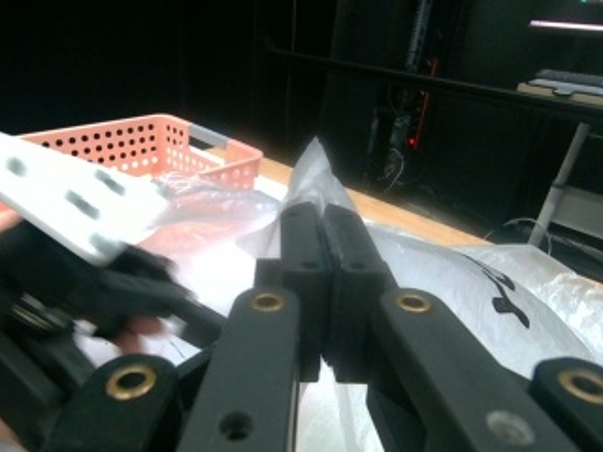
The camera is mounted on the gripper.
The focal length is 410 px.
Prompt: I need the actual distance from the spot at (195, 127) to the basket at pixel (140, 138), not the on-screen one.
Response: Approximately 9.4 cm

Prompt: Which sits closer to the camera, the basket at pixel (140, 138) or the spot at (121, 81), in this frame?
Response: The basket at pixel (140, 138)

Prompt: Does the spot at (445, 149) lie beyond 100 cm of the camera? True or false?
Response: True

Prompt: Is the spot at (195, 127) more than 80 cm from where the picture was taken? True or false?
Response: False

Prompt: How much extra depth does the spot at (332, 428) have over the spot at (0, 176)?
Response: Approximately 11.2 cm

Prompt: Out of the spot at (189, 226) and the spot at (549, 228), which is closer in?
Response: The spot at (189, 226)

